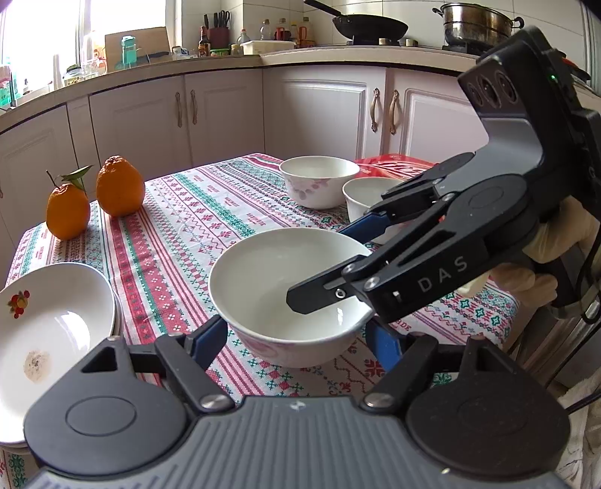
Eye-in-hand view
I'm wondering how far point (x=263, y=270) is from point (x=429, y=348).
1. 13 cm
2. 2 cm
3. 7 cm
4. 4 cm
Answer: 1.
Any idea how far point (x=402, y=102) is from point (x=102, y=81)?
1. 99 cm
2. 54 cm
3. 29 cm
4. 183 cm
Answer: 1.
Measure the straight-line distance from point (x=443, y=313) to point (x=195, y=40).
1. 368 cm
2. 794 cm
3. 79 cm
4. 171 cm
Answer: 4.
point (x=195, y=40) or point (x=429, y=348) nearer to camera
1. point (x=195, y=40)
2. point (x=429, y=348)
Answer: 2.
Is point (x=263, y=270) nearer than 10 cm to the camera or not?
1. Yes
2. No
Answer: 2.
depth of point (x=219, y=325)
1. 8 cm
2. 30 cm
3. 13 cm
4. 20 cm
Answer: 3.
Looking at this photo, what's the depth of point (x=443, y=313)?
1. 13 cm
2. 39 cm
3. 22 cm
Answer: 3.
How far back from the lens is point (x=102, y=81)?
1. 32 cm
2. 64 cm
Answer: 2.
